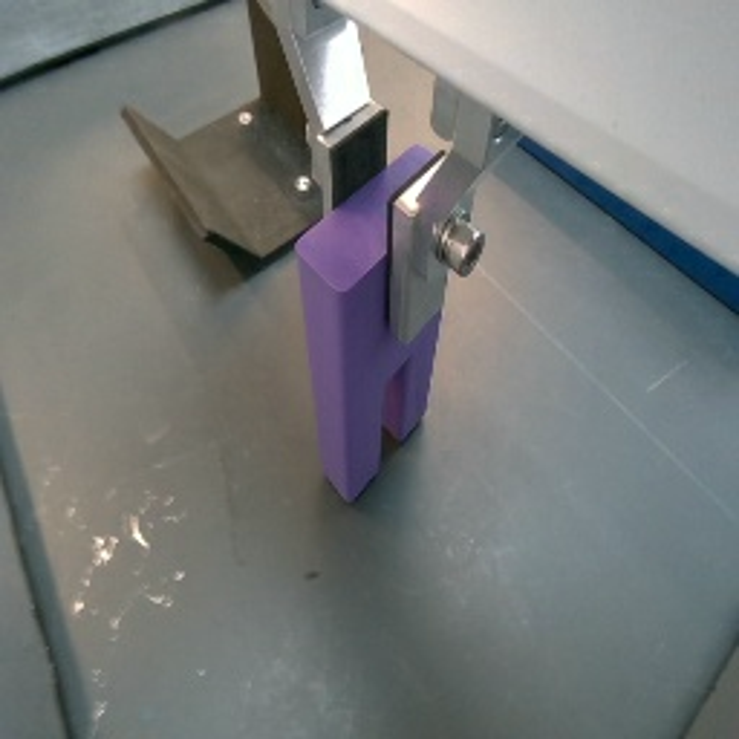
Seen from the camera, point (648, 344) lies at a depth of 239 mm.
The depth of point (624, 448) exceeds that of point (281, 598) by 28 mm.
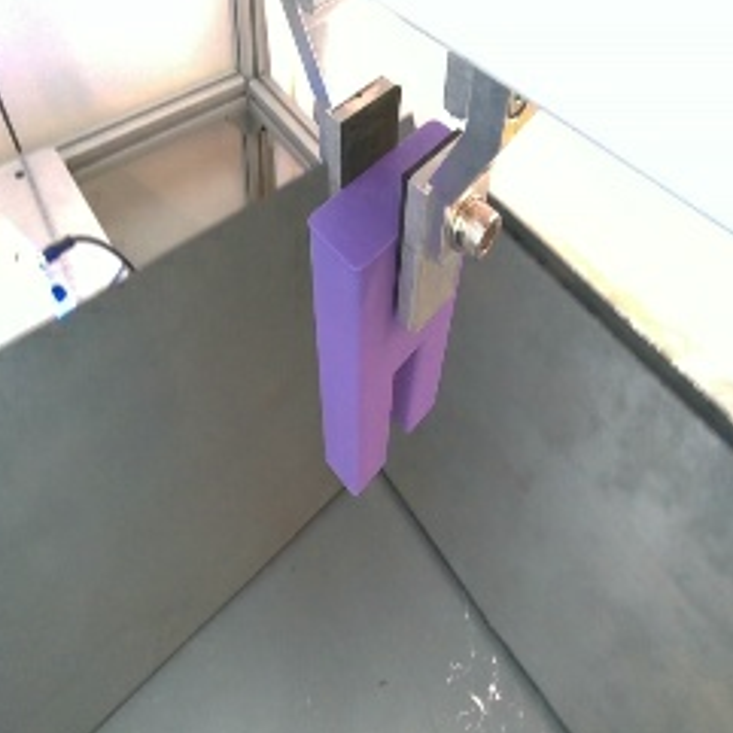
Seen from the camera, point (253, 579) lies at a depth of 405 mm.
The depth of point (269, 25) exceeds that of point (1, 682) by 449 mm.
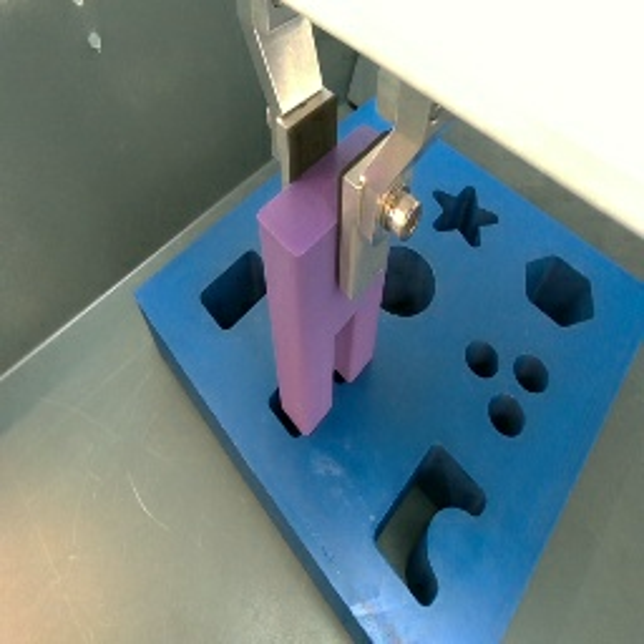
Seen from the camera, point (544, 494) lies at a depth of 185 mm.
The depth of point (194, 496) exceeds that of point (484, 610) by 70 mm.
